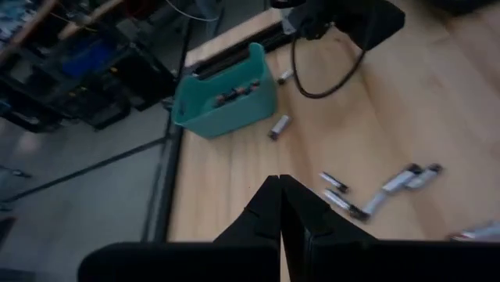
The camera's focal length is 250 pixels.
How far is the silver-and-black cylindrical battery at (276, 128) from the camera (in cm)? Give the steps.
Physical span ≈ 5.0 cm
Edge pixels: (270, 138), (287, 116)
Span in pixels = √((287 − 270)² + (138 − 116)²) = 28 px
Distance = focal length × physical span ÷ span in pixels = 250 × 5.0 ÷ 28 = 44.6 cm
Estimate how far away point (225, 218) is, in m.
0.411
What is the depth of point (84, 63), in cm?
263.5
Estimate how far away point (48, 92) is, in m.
3.062
